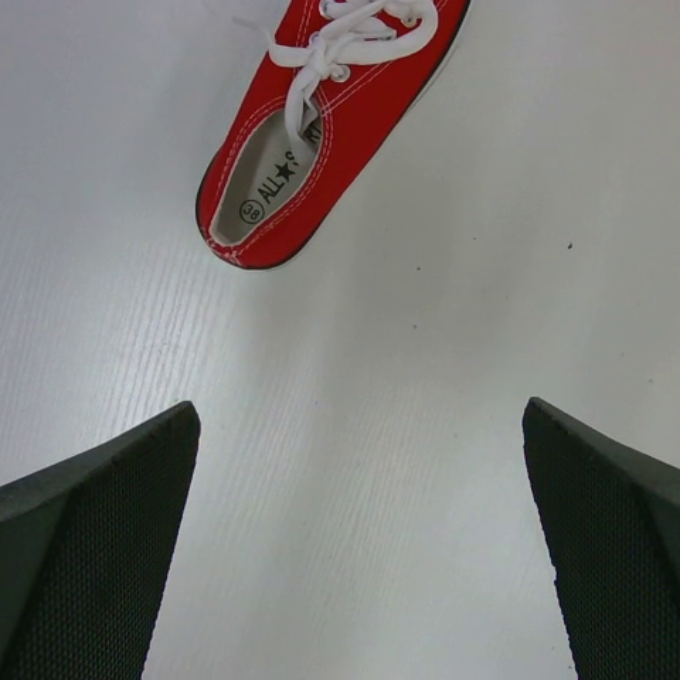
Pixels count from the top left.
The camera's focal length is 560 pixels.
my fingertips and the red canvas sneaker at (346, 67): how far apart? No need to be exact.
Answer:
About 0.19 meters from the red canvas sneaker.
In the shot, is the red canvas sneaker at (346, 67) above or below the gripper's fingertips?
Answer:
The red canvas sneaker at (346, 67) appears above the gripper's fingertips in the shot.
